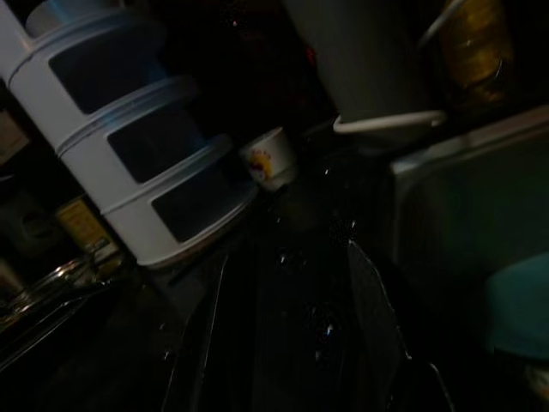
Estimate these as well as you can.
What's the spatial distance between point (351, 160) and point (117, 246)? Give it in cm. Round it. I get 57 centimetres.
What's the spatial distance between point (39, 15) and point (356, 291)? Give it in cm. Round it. I get 53 centimetres.
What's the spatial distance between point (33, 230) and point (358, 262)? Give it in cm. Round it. I get 80 centimetres.
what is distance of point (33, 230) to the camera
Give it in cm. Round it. 71 centimetres, roughly.
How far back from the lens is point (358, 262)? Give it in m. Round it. Approximately 0.10 metres.
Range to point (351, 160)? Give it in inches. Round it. 20 inches.
